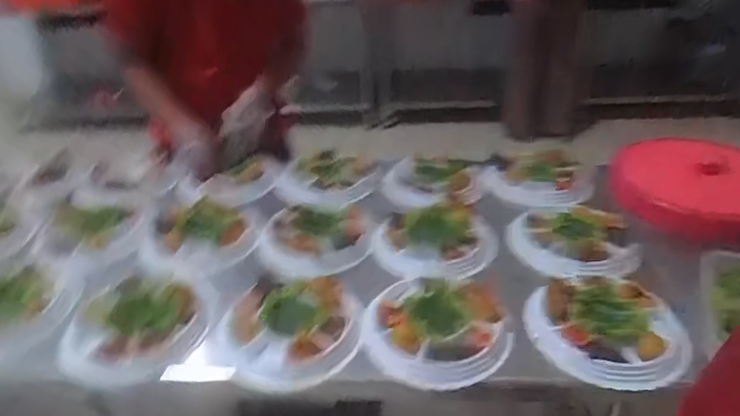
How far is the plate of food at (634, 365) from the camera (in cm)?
81.5
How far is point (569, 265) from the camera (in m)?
0.98
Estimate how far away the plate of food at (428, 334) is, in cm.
82.9
